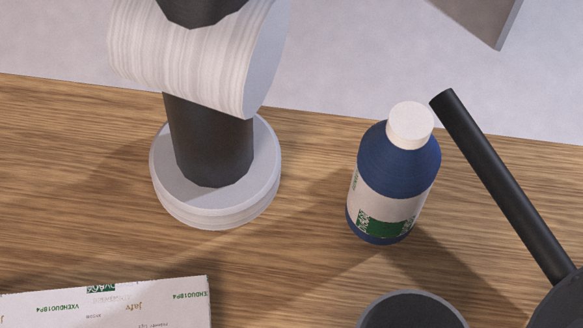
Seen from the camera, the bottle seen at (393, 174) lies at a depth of 49.7 cm.
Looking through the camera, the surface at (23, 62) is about 146.1 cm away.
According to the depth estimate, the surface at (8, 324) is 53.5 cm from the camera.
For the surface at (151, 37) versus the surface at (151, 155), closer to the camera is the surface at (151, 37).
